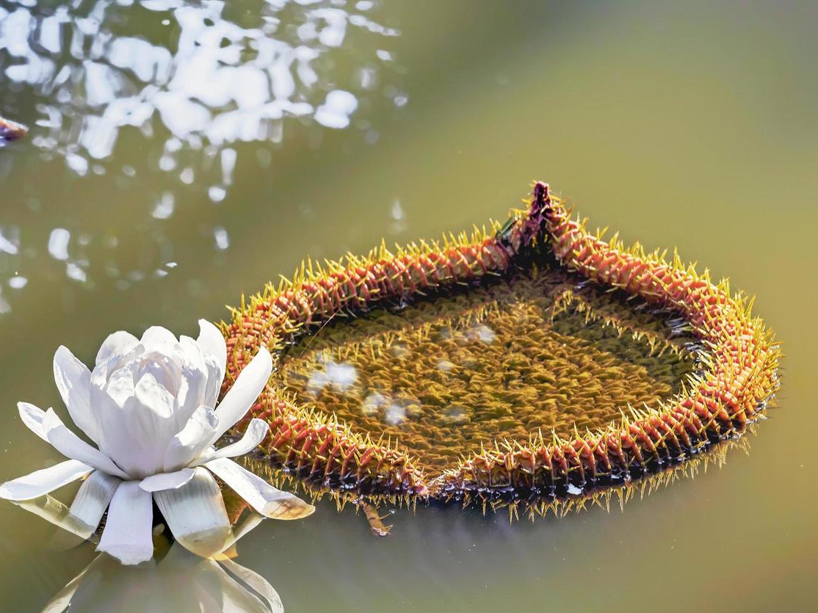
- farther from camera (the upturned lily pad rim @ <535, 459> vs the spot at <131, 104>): the spot at <131, 104>
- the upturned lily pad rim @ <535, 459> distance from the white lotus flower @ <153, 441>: 0.3 m
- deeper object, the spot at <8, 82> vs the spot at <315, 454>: the spot at <8, 82>
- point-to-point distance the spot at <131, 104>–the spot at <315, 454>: 0.6 m
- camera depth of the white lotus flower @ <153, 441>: 1.3 m
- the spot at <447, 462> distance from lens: 1.4 m
